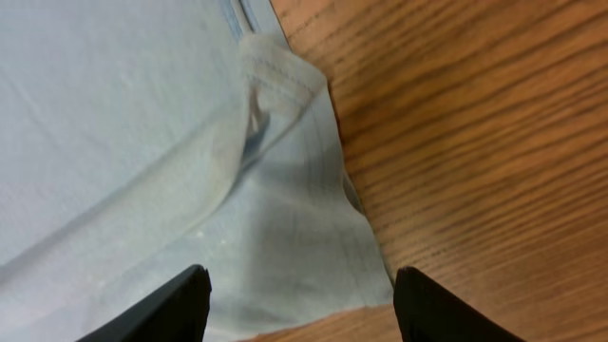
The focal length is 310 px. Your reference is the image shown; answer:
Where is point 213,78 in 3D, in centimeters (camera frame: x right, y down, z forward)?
(-4.1, -4.2, 14.3)

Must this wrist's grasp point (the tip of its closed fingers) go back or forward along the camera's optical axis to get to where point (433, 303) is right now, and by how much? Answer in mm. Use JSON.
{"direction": "back", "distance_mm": 25}

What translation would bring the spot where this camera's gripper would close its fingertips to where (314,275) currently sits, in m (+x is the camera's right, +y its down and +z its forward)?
(0.008, 0.022, 0.073)

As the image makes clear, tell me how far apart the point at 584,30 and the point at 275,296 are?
18.9 centimetres

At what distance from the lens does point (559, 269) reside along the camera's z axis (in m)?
0.154

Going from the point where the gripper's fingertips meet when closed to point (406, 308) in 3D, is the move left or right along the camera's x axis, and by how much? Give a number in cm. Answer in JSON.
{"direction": "right", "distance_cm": 3.0}

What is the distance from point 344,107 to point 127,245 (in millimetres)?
142

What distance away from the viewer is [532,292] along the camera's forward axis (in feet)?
0.522

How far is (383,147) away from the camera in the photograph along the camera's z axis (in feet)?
0.476

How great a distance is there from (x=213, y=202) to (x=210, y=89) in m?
0.057

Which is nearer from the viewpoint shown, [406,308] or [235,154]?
[406,308]

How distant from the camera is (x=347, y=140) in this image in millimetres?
146

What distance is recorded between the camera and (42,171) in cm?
16.5

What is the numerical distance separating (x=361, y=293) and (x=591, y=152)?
0.127m

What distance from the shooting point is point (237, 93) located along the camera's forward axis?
144 millimetres

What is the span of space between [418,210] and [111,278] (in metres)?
0.178

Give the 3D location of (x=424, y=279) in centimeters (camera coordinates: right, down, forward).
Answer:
(3.2, 2.9, 8.0)

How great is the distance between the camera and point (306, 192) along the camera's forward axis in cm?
15.4

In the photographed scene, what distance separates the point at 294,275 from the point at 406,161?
0.085 meters

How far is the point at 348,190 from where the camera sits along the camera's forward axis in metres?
0.152

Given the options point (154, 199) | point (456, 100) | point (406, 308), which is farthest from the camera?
point (154, 199)

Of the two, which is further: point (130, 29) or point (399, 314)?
point (130, 29)

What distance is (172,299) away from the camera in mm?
70

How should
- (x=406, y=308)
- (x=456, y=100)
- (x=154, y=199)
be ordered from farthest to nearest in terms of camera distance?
(x=154, y=199) > (x=456, y=100) > (x=406, y=308)

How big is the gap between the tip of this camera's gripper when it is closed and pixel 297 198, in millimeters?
64

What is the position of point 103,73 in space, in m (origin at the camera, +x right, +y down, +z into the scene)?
(-0.095, -0.046, 0.147)

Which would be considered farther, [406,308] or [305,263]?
[305,263]
